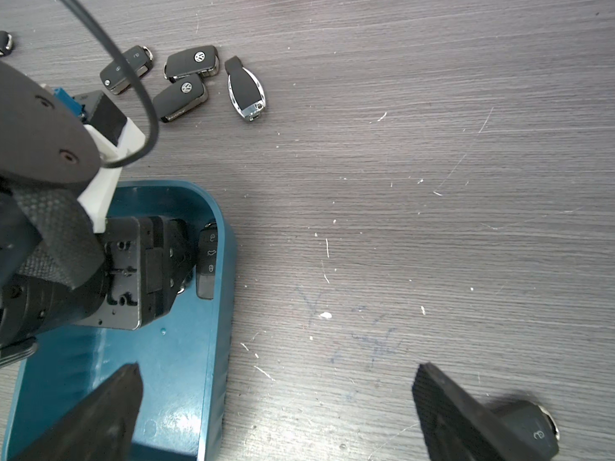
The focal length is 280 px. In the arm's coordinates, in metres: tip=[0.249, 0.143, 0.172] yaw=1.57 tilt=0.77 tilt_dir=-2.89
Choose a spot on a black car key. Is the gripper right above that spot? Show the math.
Black car key: pixel (196, 60)
Going straight down, the gripper lands at: (331, 330)
Offset right in the image ≈ -0.145 m
Offset up in the image ≈ 0.274 m
Image right, in the arm's axes = (cos(yaw), sin(yaw)) = (cos(1.57), sin(1.57)) = (0.001, 1.000)
Image up, in the arm's axes = (-sin(yaw), cos(yaw)) = (-1.000, 0.001)
Move = offset right * image right + offset up * image up = -0.145 * (0.001, 1.000) + 0.274 * (-1.000, 0.001) = (-0.274, -0.145) m
Target = tip + move = (0.249, 0.143) + (-0.274, -0.145) = (-0.025, -0.002) m
Length of the move = sqrt((-0.274)^2 + (-0.145)^2) = 0.310 m
Lined up (within 0.02 m)? 0.310 >= 0.02, so no
